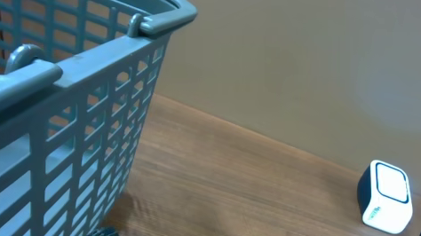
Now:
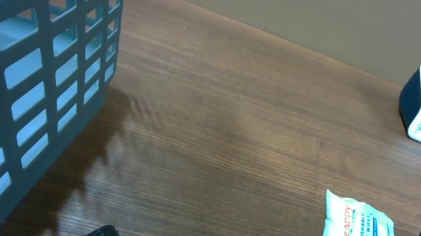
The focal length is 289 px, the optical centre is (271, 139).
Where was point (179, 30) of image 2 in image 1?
[175, 132]
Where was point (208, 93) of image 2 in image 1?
[196, 191]
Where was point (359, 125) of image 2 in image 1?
[321, 214]
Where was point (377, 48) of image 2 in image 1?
[339, 143]
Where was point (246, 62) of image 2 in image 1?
[229, 159]
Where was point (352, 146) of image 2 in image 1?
[313, 235]
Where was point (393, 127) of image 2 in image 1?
[350, 214]
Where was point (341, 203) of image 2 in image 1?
out of view
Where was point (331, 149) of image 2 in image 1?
out of view
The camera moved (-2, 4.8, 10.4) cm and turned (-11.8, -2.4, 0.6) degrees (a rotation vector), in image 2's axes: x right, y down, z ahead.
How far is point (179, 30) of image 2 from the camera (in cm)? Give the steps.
In image 1: (175, 132)
Lens distortion: small
Corrected for the turn = (175, 132) rotated by (11.8, 2.4, -0.6) degrees = (186, 73)
Parallax in y = 73 - 30 = 43 px
Pixels from centre = 73 - 139 = -66 px
Depth = (focal length · move down - pixels from centre · move ahead) / parallax = (289 · 4.8 - (-66) · 10.4) / 43 = (1387.2 - (-686.4)) / 43 = 2073.6 / 43 = 48.2 cm
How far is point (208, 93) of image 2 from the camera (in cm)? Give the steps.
In image 1: (196, 191)
Lens distortion: small
Corrected for the turn = (196, 191) rotated by (11.8, 2.4, -0.6) degrees = (210, 131)
Parallax in y = 131 - 93 = 38 px
Pixels from centre = 131 - 139 = -8 px
Depth = (focal length · move down - pixels from centre · move ahead) / parallax = (289 · 4.8 - (-8) · 10.4) / 38 = (1387.2 - (-83.2)) / 38 = 1470.4 / 38 = 38.7 cm
